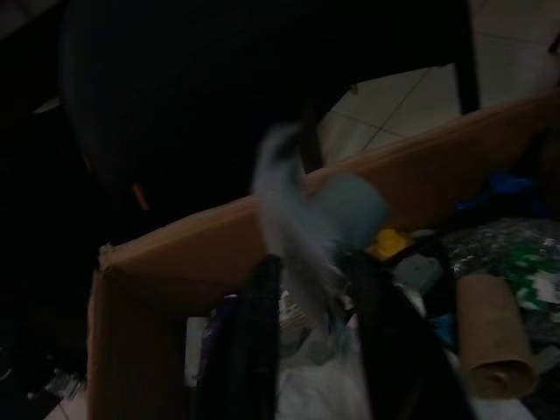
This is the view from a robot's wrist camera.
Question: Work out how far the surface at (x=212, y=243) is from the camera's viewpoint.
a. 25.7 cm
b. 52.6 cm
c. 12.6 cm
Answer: a

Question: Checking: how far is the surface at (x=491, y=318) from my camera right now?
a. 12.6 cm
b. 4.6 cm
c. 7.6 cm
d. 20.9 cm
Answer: d

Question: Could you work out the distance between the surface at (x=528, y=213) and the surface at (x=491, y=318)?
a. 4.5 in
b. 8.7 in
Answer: a

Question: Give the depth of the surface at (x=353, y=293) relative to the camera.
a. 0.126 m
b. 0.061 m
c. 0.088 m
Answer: c

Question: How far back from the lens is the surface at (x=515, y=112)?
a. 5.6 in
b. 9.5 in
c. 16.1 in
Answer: b

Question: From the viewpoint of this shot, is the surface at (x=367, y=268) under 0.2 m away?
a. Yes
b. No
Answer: a

